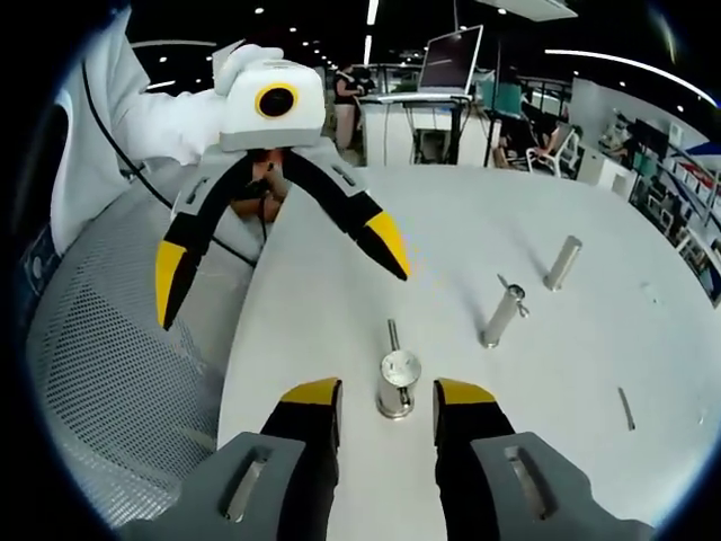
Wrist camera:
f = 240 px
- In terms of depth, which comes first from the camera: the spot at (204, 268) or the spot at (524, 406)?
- The spot at (524, 406) is closest.
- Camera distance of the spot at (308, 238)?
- It's about 29.6 centimeters away.
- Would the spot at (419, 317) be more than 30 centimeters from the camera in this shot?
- No
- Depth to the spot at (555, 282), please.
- Somewhere near 20.8 centimeters.
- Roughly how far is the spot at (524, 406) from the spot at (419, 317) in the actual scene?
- Somewhere around 11.8 centimeters.
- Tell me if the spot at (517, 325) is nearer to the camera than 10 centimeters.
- No
